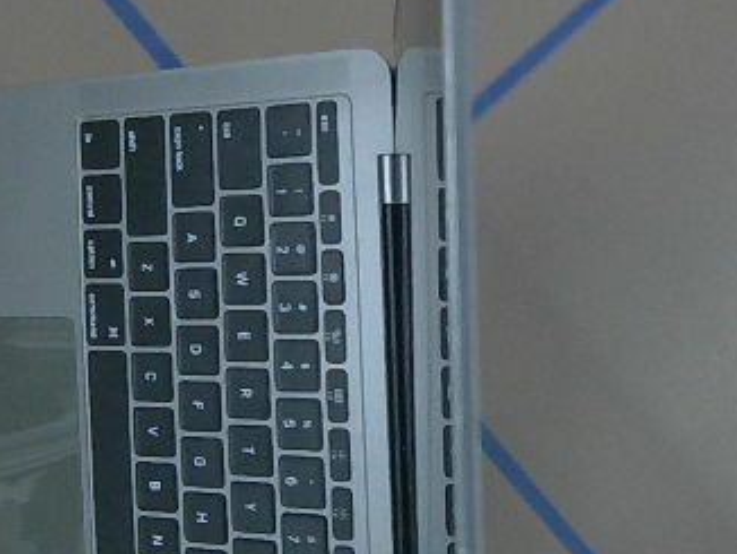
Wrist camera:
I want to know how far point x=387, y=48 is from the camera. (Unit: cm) ~54.9 cm
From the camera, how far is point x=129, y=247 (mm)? ~351 mm
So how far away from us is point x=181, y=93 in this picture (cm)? ~34.1 cm
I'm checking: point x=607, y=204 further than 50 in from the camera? no
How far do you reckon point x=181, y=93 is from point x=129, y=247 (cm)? ~5.4 cm
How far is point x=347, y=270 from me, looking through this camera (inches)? ~12.6 in
